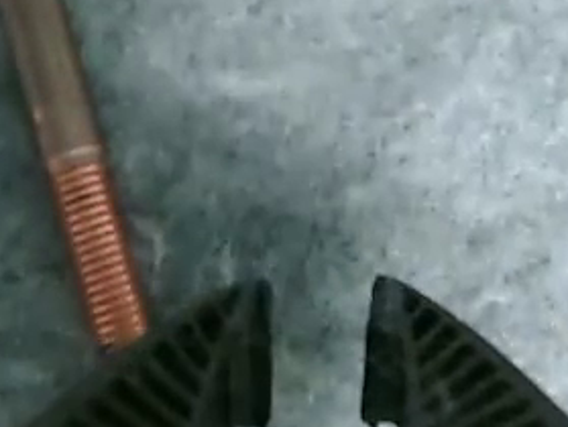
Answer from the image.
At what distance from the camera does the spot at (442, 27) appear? 142 mm
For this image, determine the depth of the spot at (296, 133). 141 mm
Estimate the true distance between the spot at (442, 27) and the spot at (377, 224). 33 mm
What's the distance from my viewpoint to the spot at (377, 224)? 140 mm
